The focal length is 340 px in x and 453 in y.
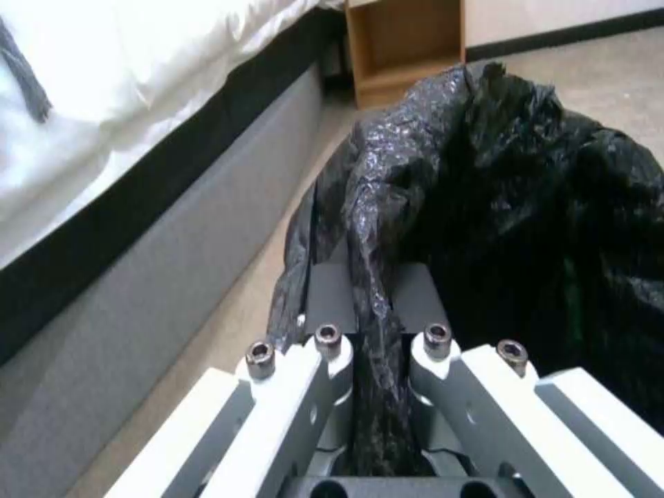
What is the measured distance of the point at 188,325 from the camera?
0.612 m

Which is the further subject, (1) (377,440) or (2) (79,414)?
(2) (79,414)

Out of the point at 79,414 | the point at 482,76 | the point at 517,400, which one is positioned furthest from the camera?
the point at 79,414

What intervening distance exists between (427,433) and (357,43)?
1325mm

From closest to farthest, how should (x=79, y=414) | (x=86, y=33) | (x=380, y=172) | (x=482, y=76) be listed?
1. (x=380, y=172)
2. (x=482, y=76)
3. (x=86, y=33)
4. (x=79, y=414)

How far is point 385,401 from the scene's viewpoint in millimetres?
93

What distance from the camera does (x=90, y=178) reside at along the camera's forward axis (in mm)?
392

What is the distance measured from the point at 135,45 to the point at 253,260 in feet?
1.304

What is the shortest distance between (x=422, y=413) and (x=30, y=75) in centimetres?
41.5

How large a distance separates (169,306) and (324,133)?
30.99 inches

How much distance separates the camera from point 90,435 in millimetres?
476

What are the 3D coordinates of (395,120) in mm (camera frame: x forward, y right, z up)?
(137, 25, 40)

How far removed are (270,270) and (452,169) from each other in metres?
0.608

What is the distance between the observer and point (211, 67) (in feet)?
1.945

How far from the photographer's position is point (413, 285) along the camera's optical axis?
0.117 meters

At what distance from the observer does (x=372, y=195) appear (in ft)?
0.369

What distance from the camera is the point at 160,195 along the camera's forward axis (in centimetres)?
54.0

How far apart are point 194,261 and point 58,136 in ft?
0.930

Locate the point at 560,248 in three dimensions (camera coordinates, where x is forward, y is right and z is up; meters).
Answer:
(0.193, 0.131, 0.001)

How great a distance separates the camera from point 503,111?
0.159m

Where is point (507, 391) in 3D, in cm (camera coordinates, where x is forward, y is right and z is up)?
(7.3, 3.8, -2.3)

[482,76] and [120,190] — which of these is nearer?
[482,76]

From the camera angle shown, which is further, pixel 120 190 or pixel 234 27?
pixel 234 27
